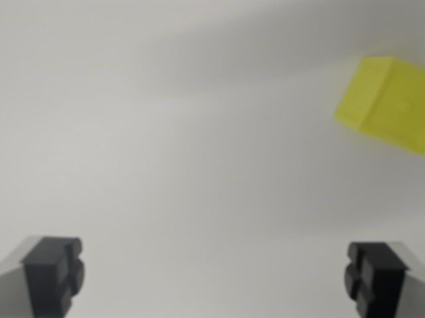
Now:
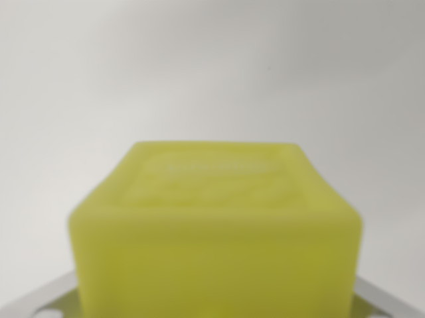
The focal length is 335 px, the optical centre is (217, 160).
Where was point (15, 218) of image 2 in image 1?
[186, 101]
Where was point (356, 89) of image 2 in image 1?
out of view
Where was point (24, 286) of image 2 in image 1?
[162, 161]
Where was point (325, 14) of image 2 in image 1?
out of view
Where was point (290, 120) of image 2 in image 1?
out of view
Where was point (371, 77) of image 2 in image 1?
out of view
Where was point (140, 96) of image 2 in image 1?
[334, 39]
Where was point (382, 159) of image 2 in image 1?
out of view
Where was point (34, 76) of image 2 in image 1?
out of view
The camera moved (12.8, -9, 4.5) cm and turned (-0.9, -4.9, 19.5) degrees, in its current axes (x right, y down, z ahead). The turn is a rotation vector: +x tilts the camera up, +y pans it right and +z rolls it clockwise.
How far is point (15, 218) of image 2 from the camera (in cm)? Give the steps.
In image 1: (186, 101)
Lens distortion: small
Corrected for the turn = (186, 101) rotated by (0.9, 4.9, -19.5) degrees = (195, 105)
Parallax in x = 195 - 15 = 180 px
Pixels from centre = 195 - 217 = -22 px
Depth = (focal length × move right - pixels from centre × move ahead) / parallax = (335 × 12.8 - (-22) × 4.5) / 180 = (4288 - (-99)) / 180 = 4387 / 180 = 24.4 cm
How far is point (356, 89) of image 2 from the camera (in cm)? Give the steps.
In image 1: out of view, so can't triangulate
Depth ≈ 21.7 cm
